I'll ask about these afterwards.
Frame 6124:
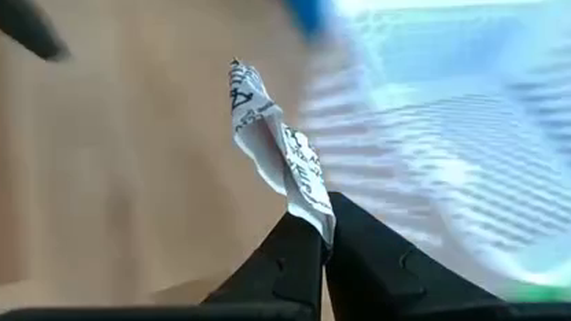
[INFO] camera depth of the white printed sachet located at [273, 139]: 0.097m
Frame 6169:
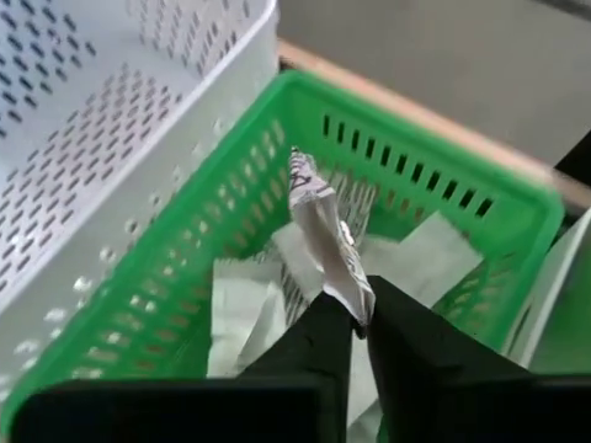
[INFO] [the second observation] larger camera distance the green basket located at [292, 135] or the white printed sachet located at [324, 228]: The green basket
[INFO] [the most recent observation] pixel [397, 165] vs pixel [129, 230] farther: Pixel [397, 165]
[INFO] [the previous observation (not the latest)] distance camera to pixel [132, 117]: 0.232m
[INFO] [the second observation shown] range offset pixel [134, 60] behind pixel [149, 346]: 0.081m
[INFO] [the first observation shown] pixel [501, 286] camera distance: 0.145m
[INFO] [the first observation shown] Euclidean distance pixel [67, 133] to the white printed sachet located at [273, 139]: 0.159m
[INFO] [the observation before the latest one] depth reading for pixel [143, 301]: 0.187m
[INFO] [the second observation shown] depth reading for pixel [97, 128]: 0.226m
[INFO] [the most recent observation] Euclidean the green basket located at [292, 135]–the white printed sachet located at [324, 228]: 0.082m
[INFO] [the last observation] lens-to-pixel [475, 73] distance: 0.966m
